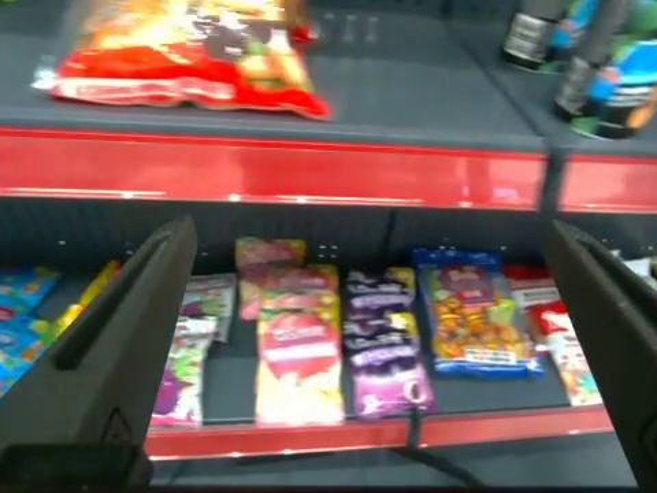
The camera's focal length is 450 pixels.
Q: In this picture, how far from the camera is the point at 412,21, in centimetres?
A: About 50.6 centimetres from the camera.
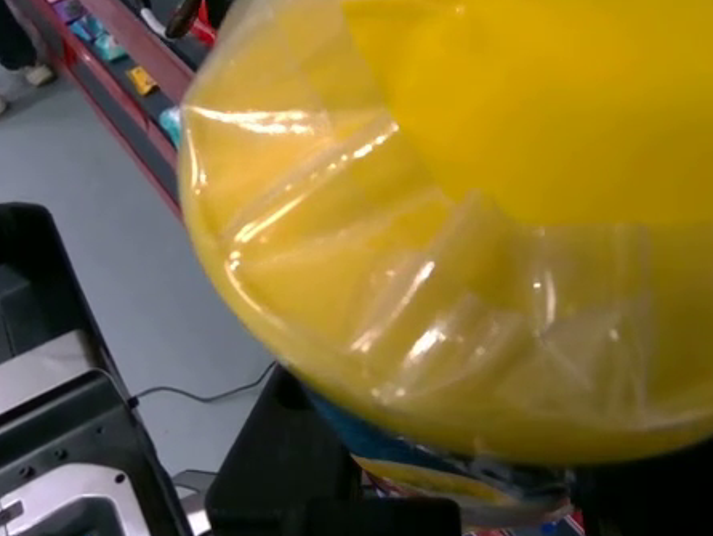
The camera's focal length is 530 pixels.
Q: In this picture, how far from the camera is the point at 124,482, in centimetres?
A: About 41.3 centimetres from the camera.
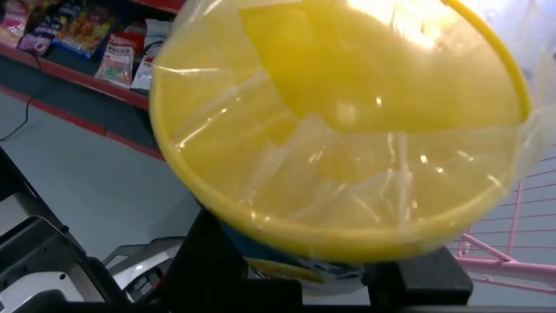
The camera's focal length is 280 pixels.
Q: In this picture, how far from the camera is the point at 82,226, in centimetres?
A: About 121.7 centimetres from the camera.
